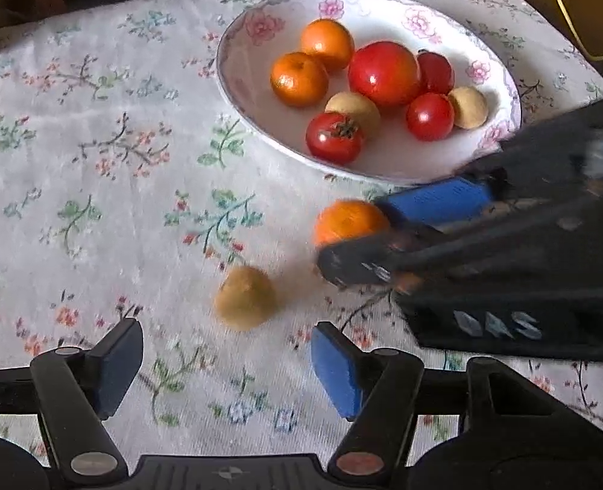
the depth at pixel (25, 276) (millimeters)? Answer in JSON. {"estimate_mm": 184}
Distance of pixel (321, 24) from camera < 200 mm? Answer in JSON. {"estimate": false}
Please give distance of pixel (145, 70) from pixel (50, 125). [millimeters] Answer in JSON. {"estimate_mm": 77}
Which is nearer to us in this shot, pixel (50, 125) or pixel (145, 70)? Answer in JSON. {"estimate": "pixel (50, 125)"}
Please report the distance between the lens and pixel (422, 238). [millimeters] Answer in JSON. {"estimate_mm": 135}
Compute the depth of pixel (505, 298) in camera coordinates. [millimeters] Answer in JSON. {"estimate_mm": 88}
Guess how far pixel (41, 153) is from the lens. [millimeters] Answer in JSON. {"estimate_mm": 227}
